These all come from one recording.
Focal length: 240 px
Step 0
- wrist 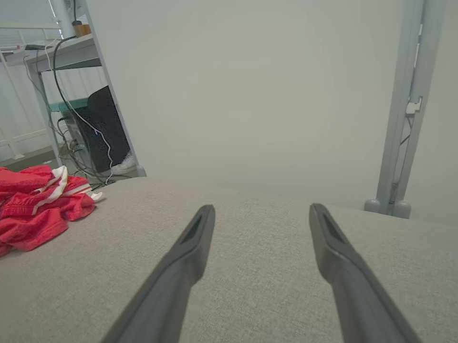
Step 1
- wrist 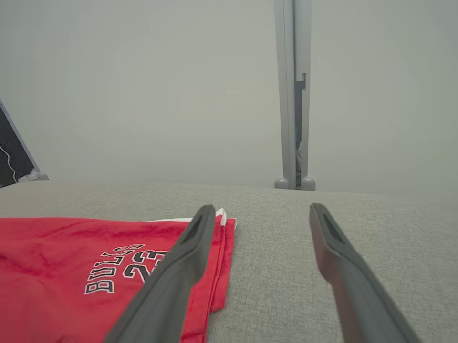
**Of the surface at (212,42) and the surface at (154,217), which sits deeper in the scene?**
The surface at (212,42)

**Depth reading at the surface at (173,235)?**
Approx. 23.6 cm

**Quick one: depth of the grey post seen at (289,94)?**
Approx. 56.4 cm

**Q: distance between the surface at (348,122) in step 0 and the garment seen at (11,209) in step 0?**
Approx. 68.4 cm

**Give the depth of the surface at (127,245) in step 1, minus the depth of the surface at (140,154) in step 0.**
-85.6 cm

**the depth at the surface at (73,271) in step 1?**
Approx. 20.8 cm

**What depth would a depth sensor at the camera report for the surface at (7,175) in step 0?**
Approx. 42.1 cm

